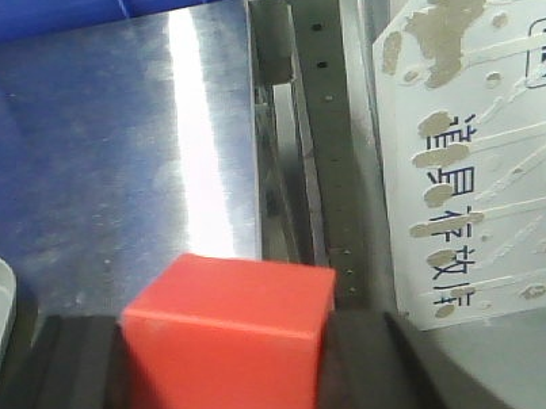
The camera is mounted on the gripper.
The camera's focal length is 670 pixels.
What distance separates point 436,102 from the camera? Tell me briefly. Estimated at 84.6 centimetres.
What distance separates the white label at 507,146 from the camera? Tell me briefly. Estimated at 91.5 centimetres.
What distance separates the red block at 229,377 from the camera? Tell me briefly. Estimated at 11.2 centimetres.
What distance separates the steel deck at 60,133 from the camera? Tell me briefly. Estimated at 45.0 centimetres.
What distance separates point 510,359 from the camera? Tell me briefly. Estimated at 116.0 centimetres.
